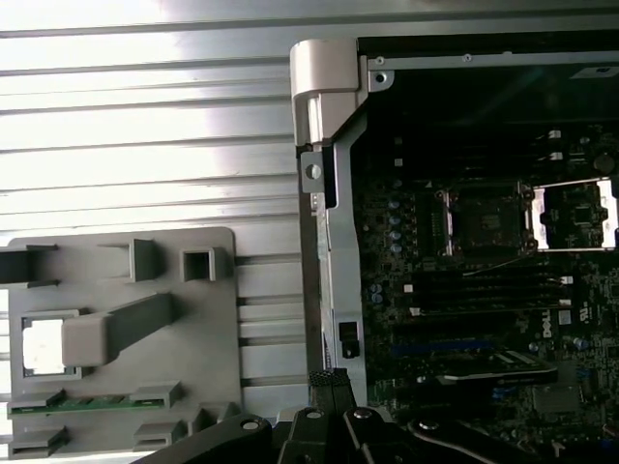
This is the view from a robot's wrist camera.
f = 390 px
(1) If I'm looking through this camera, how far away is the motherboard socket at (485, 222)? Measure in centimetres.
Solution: 36.1 centimetres
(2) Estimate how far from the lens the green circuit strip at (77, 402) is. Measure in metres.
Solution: 0.351 metres
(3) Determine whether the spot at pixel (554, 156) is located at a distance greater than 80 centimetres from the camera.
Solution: Nope
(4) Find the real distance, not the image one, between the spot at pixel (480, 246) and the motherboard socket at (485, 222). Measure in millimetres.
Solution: 23 millimetres
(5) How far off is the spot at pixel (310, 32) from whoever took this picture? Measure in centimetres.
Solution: 38.6 centimetres
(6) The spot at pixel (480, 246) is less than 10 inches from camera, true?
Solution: Nope
